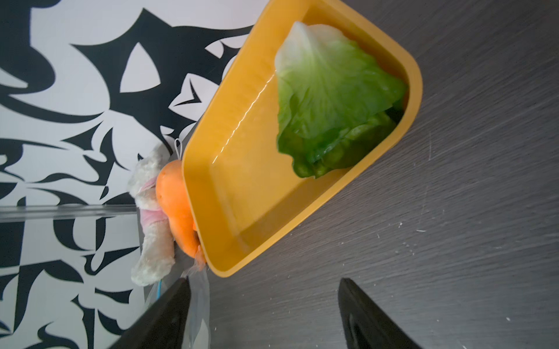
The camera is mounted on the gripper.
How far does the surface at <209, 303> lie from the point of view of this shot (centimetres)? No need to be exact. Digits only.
42

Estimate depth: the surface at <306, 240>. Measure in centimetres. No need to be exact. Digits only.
28

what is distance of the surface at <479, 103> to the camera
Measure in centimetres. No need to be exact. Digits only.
17

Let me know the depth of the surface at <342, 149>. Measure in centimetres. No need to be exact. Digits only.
19

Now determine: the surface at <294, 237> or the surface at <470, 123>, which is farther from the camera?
surface at <294, 237>

